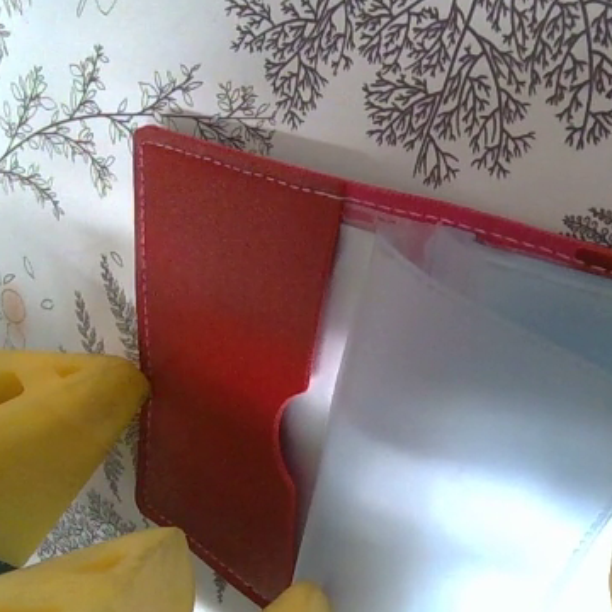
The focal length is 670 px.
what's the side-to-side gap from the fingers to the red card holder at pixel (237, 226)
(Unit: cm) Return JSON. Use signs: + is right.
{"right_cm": -3.3}
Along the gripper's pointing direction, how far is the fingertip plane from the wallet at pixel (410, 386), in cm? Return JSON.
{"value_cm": 2.6}
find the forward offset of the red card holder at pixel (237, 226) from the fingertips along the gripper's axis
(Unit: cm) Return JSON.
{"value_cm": 6.1}
